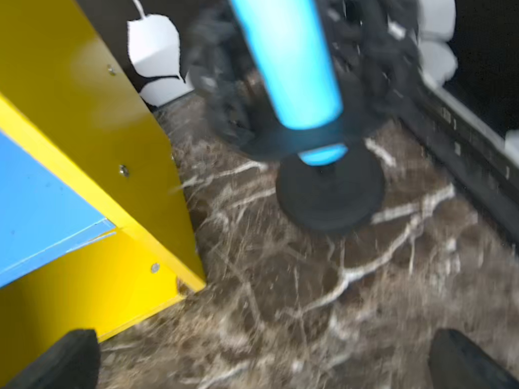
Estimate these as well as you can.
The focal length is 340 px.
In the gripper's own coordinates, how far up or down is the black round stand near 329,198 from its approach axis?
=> Down 10.1 centimetres
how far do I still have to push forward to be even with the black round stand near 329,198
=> 21.5 centimetres
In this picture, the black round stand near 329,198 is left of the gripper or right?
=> Right
